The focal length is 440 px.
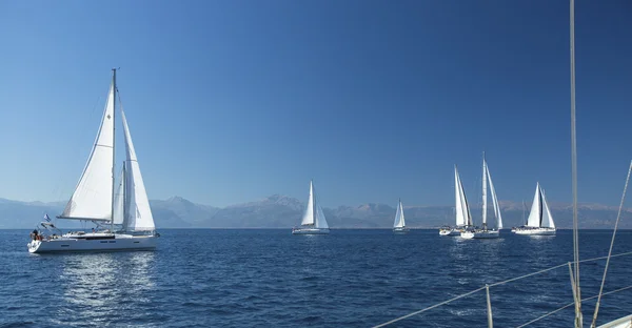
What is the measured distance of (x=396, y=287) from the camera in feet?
88.3

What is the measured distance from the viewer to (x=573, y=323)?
17.7m

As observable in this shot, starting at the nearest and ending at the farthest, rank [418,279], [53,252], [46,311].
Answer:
[46,311] → [418,279] → [53,252]

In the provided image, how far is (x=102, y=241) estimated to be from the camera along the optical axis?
4853 cm

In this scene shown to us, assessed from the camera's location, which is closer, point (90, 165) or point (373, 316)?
point (373, 316)

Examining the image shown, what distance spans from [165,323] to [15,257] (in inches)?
1785

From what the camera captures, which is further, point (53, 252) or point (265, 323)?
point (53, 252)

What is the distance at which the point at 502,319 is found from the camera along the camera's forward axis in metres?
18.7

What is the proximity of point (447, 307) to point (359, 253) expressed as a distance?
3674 cm

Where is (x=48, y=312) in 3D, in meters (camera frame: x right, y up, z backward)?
(-12.38, -6.91, -20.47)

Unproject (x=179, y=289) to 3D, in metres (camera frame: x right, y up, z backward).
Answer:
(-8.32, -7.67, -26.92)

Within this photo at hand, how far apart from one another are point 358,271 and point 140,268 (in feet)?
61.1

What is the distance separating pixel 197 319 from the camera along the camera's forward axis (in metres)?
18.9

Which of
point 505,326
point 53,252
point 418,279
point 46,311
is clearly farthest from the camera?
point 53,252

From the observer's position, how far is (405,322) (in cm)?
1838

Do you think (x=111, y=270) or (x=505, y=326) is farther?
(x=111, y=270)

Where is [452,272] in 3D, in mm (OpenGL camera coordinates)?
(10859, -8679, -35156)

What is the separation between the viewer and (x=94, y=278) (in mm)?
31812

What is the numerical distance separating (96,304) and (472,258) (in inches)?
1553

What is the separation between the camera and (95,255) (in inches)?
1929

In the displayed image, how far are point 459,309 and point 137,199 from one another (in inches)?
1779

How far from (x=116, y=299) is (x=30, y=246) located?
117 ft

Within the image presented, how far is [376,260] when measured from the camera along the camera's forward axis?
153 ft
